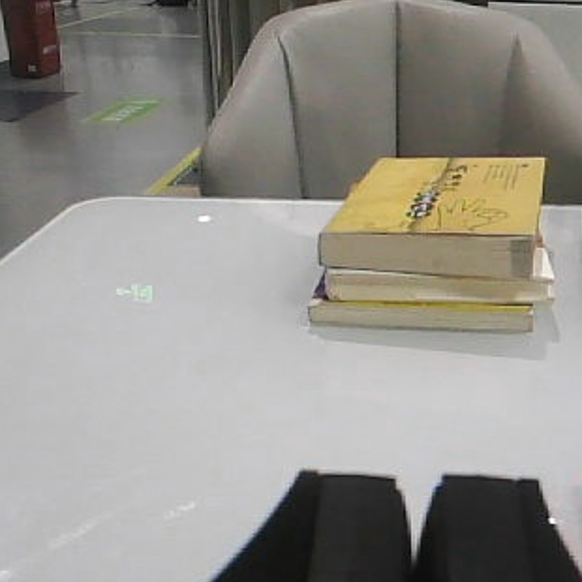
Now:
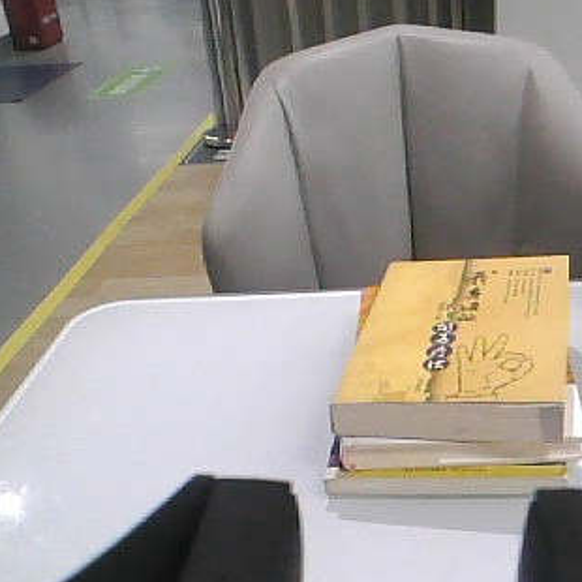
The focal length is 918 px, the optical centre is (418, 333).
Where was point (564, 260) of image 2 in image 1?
[540, 160]
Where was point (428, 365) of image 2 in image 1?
[411, 214]
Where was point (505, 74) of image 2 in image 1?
[494, 40]
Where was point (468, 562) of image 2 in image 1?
[438, 369]
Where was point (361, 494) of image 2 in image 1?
[341, 323]
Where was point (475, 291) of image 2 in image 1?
[457, 176]
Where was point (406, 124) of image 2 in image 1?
[398, 81]
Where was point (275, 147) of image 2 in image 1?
[273, 89]
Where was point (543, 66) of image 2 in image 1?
[530, 37]
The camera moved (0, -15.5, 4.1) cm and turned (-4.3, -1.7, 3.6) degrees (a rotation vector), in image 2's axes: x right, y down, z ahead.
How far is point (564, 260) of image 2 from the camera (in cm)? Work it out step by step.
Match in image 1: (540, 160)
Lens distortion: small
Corrected for the turn = (540, 160) rotated by (4.3, 1.7, -3.6) degrees = (557, 78)
Parallax in y = 78 - 260 = -182 px
Pixels from centre = 78 - 333 = -255 px
Depth = (focal length * move down - pixels from centre * move ahead) / parallax = (918 * (-15.5) - (-255) * 4.1) / (-182) = (-14229 - (-1045.5)) / (-182) = -13183.5 / (-182) = 72.4 cm
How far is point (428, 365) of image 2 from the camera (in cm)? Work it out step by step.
Match in image 1: (411, 214)
Lens distortion: small
Corrected for the turn = (411, 214) rotated by (4.3, 1.7, -3.6) degrees = (429, 143)
Parallax in y = 143 - 365 = -222 px
Pixels from centre = 143 - 333 = -190 px
Depth = (focal length * move down - pixels from centre * move ahead) / parallax = (918 * (-15.5) - (-190) * 4.1) / (-222) = (-14229 - (-779)) / (-222) = -13450 / (-222) = 60.6 cm
